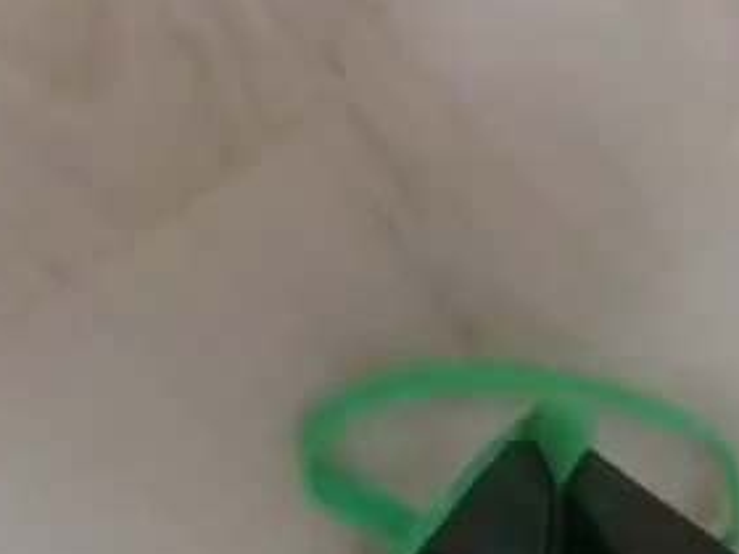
The point at (101, 104) is how far from the point at (159, 280)?
Options: 1.2 cm | 3.9 cm | 2.2 cm
2.2 cm
Tell me the distance between the camera and the point at (531, 426).
Options: 7.7 cm | 12.4 cm
12.4 cm
dist the point at (439, 286) to the point at (531, 426)?
2.6 cm
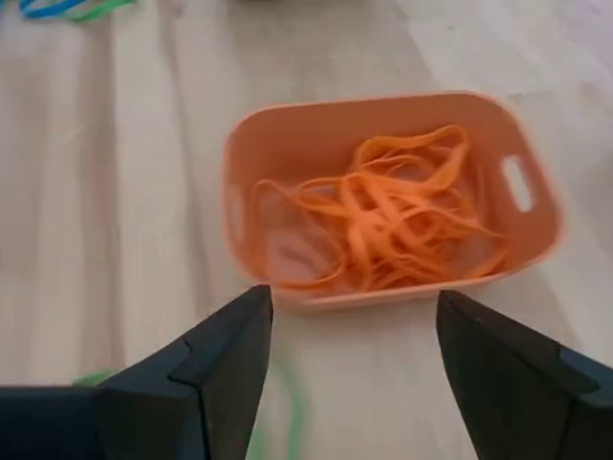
The point at (279, 176) is how far from the orange basket located at (291, 141)?
Options: 4.7 cm | 2.4 cm
2.4 cm
Tell me the distance between the camera and the point at (279, 176).
Options: 24.5 cm | 59.1 cm | 38.0 cm
24.5 cm
dist the point at (286, 405) to the point at (262, 23)?
Options: 83.0 cm | 49.4 cm | 29.4 cm | 17.5 cm
29.4 cm
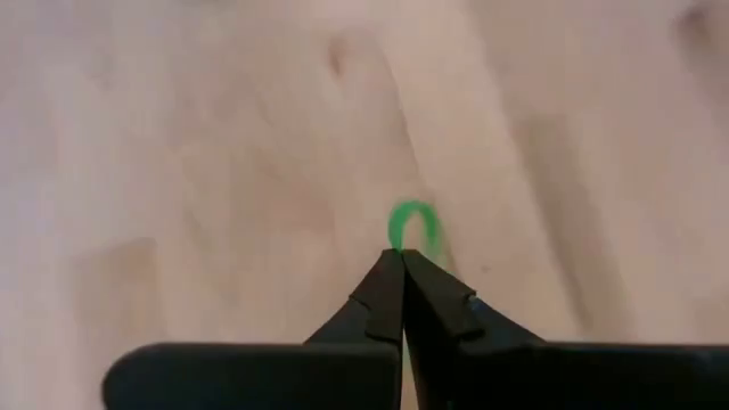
The point at (270, 290) is how far from the point at (37, 74)?
Options: 56.7 cm | 9.8 cm | 17.6 cm | 31.6 cm
17.6 cm
Tell me the distance between the camera and the point at (179, 300).
Options: 17.7 cm | 37.8 cm | 8.2 cm
17.7 cm
dist the point at (179, 300) to the point at (422, 162)?
Options: 62.2 cm | 13.4 cm | 28.8 cm | 134.1 cm
13.4 cm
